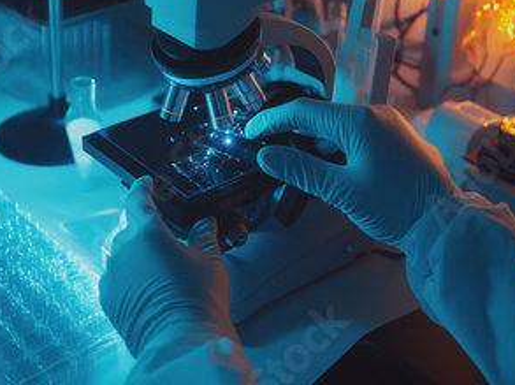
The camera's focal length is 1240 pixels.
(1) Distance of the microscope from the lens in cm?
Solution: roughly 102.8 centimeters
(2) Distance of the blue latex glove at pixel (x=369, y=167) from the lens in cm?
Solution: roughly 103.8 centimeters
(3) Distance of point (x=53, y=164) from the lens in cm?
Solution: roughly 131.3 centimeters
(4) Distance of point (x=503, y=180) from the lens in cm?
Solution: roughly 121.5 centimeters
